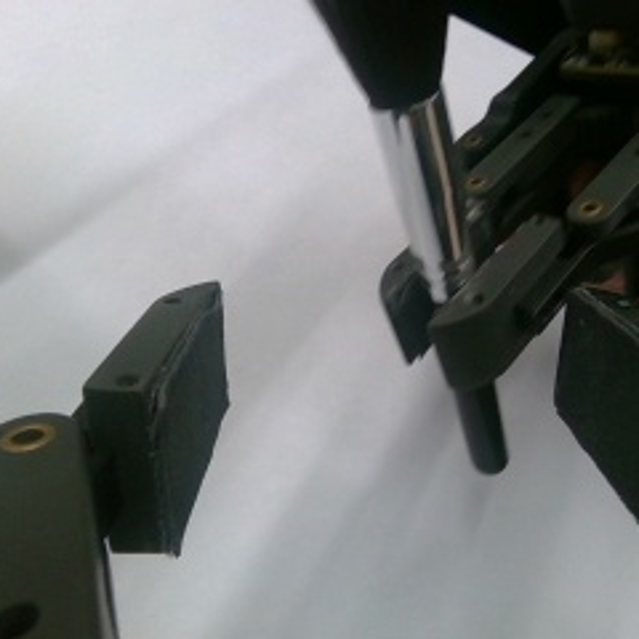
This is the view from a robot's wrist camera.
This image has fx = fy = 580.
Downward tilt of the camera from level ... 51 degrees
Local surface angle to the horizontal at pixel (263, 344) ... 0 degrees
